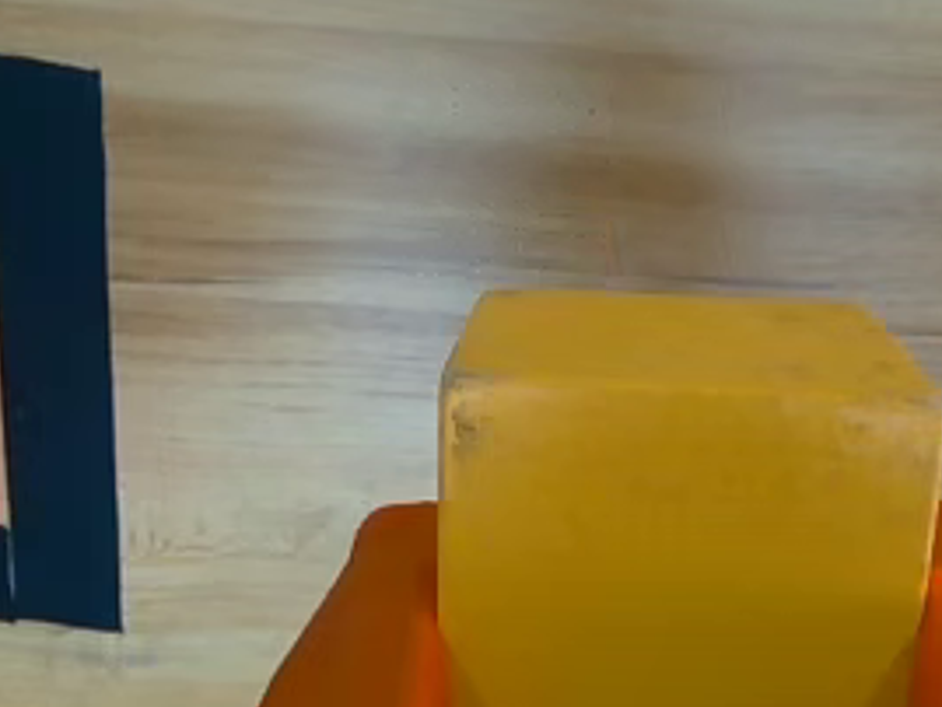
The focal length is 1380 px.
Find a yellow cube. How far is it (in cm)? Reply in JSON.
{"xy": [688, 481], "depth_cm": 11.7}
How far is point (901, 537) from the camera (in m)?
0.12
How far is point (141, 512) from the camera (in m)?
0.25
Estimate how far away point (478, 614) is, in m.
0.12
